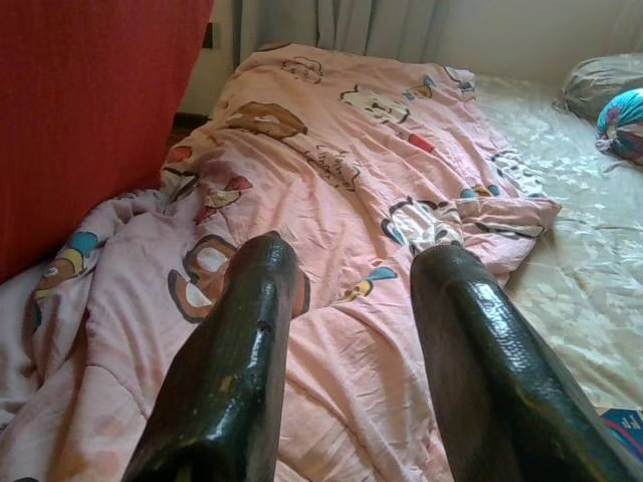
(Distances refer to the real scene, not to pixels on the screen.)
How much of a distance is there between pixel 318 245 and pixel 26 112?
0.274 meters

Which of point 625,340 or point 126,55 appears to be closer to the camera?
point 126,55

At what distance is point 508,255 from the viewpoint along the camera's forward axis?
1.473ft

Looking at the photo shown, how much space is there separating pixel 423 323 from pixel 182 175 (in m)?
0.534

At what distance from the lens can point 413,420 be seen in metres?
0.288

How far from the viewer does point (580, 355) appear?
399 millimetres

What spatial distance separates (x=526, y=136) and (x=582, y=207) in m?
0.236

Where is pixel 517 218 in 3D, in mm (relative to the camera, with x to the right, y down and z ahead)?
(244, -29, 505)

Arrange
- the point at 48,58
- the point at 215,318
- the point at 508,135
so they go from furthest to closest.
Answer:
1. the point at 508,135
2. the point at 48,58
3. the point at 215,318

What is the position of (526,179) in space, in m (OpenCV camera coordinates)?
(0.326, -0.100, 0.646)

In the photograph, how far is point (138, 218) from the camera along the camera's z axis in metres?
0.412

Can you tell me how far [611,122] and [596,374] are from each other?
0.613 meters

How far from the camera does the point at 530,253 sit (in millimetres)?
519

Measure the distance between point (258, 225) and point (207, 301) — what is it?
0.397ft

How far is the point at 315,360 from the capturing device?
0.930ft

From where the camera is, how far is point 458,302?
2.78 inches

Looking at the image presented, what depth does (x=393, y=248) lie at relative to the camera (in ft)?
1.443

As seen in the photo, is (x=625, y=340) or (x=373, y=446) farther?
(x=625, y=340)

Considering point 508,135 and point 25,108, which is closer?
point 25,108

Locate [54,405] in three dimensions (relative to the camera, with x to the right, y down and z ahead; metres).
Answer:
(-0.155, 0.094, 0.232)

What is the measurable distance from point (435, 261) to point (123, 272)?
11.71 inches

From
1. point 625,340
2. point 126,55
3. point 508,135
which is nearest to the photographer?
point 126,55

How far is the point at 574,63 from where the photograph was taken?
3.307 feet
